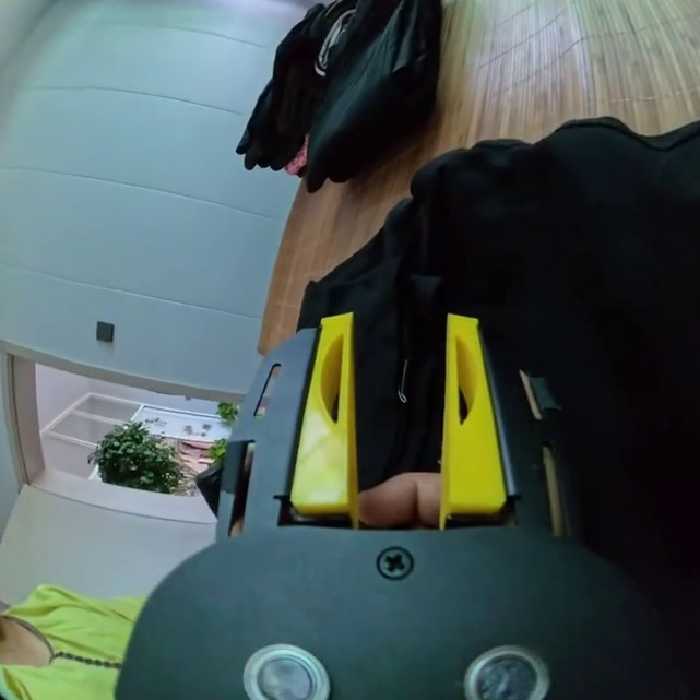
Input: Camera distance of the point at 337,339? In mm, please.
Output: 104
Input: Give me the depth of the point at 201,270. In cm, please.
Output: 157.4
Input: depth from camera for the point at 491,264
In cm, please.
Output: 15.8
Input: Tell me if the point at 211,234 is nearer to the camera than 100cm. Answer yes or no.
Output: no
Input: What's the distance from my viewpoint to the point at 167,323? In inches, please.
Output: 62.0
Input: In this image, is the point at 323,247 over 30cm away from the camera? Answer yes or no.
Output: yes
